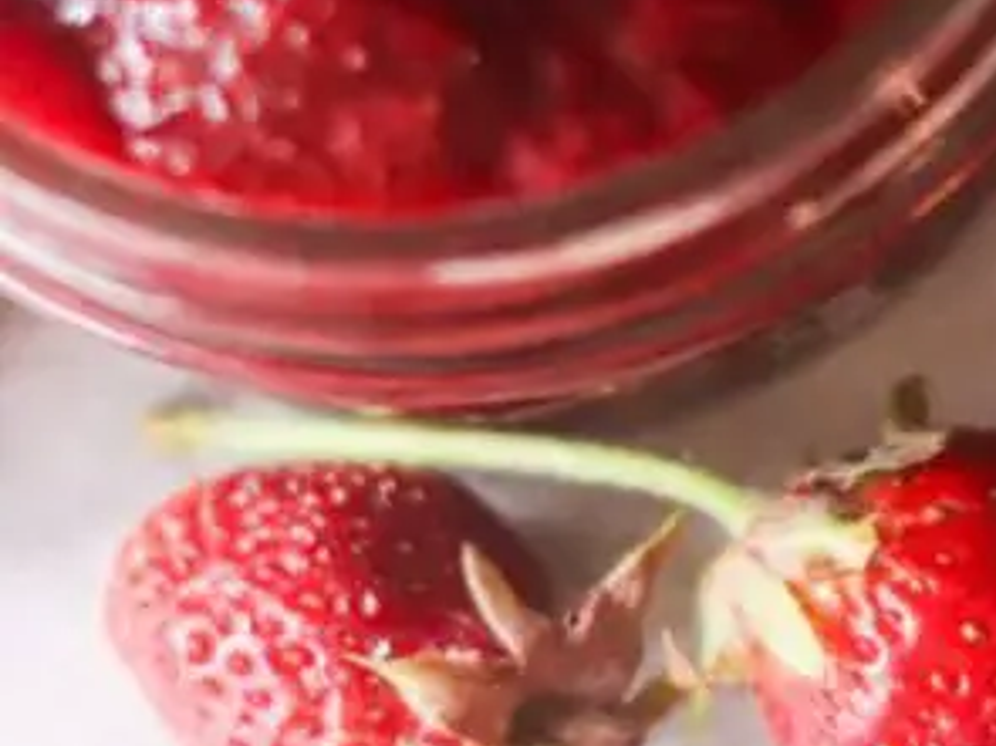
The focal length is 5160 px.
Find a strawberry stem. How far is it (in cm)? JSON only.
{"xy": [464, 454], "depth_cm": 29.9}
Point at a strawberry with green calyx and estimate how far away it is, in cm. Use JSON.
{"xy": [859, 605], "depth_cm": 29.8}
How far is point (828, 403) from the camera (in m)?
0.31
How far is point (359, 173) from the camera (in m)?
0.26
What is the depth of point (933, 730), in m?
0.30
